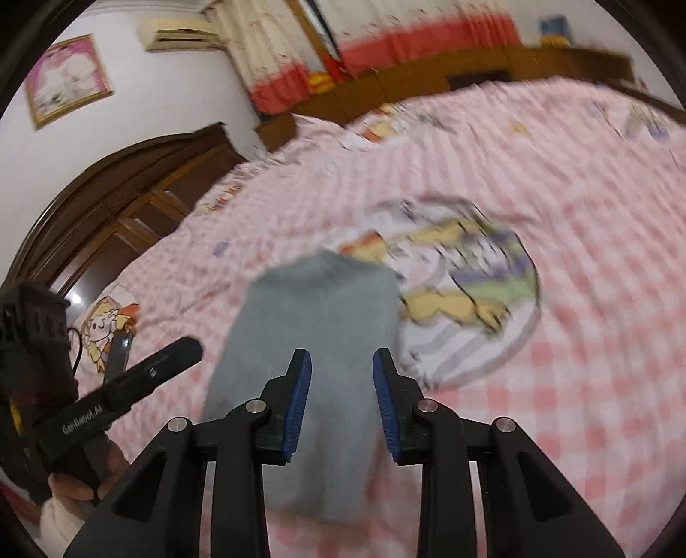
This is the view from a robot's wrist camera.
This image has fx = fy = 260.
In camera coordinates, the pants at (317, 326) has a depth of 21.3 cm.
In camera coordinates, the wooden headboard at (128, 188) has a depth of 90.1 cm.
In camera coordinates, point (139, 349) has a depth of 40.6 cm.
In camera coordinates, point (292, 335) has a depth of 21.6 cm.
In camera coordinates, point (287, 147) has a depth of 100.3 cm.
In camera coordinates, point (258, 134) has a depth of 207.9 cm.
